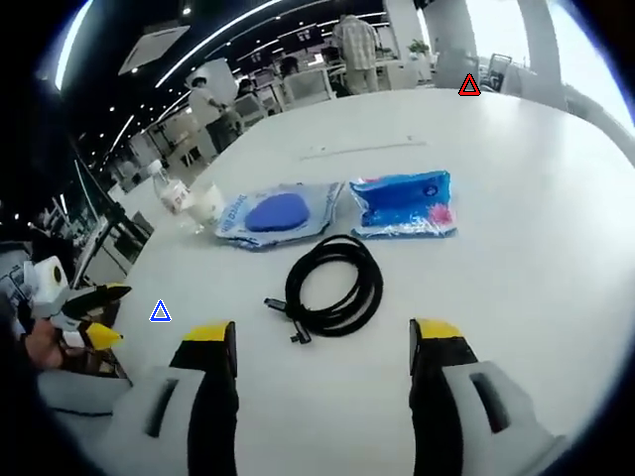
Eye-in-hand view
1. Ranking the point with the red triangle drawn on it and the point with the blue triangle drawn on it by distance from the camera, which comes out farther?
point with the red triangle drawn on it
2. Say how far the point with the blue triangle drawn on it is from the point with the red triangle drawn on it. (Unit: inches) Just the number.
92.9
